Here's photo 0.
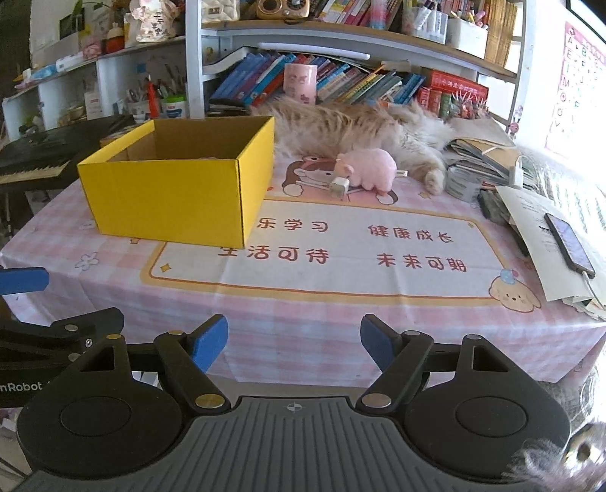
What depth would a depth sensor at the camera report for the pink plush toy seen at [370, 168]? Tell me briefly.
Roughly 44.7 centimetres from the viewpoint.
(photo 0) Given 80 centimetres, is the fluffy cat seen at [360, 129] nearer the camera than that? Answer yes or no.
Yes
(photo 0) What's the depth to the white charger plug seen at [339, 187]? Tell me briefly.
Maybe 44.6 centimetres.
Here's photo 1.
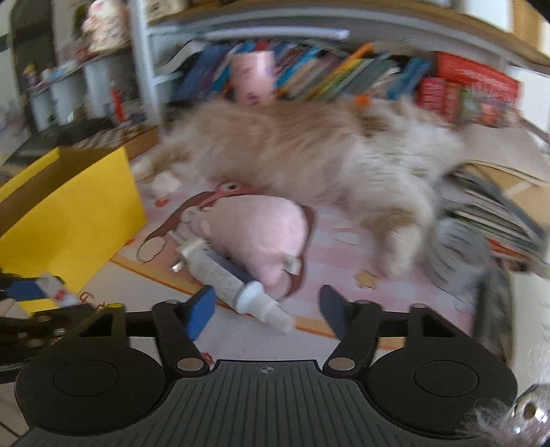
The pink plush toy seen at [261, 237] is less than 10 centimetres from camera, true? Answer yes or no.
No
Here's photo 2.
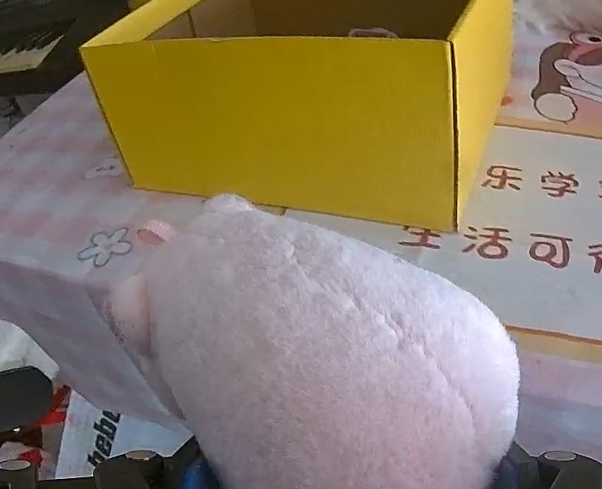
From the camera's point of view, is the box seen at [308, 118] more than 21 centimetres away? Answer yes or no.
Yes
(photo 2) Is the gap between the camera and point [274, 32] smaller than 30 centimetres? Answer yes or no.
No
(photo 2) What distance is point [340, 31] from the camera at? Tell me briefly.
Roughly 48.5 centimetres from the viewpoint.
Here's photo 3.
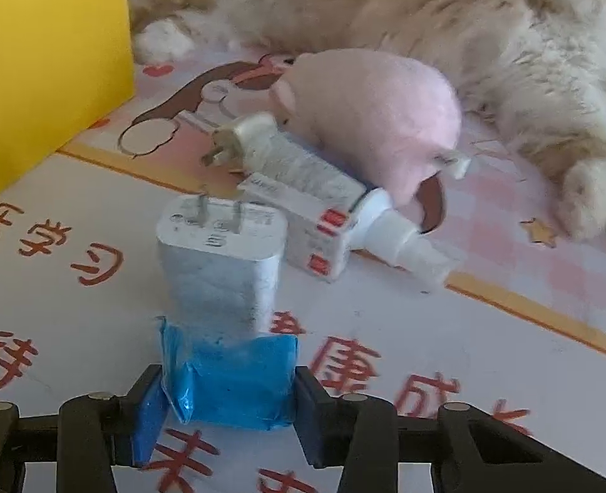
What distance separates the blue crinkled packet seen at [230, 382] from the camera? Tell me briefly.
Looks like 11.8 centimetres.
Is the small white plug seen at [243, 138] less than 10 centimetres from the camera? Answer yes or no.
No
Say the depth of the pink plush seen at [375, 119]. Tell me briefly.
It's about 21.8 centimetres away.
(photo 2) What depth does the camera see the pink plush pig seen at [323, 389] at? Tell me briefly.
9.7 centimetres.
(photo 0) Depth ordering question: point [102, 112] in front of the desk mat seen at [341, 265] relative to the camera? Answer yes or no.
No
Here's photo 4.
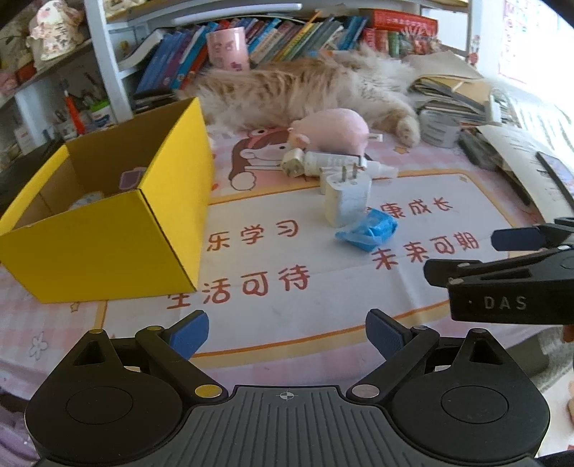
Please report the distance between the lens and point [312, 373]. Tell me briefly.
That's 18.0 centimetres.
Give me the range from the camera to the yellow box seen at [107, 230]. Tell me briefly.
It's roughly 16.1 centimetres from the lens.
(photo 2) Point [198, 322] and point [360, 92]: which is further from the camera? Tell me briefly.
That would be point [360, 92].
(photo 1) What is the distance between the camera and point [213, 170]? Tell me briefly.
Its depth is about 39.0 centimetres.
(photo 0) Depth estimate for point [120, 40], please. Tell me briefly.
Maybe 58.9 centimetres.
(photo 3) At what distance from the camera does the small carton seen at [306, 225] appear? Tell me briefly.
The depth is 19.9 centimetres.
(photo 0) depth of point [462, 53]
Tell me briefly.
It's about 50.6 centimetres away.
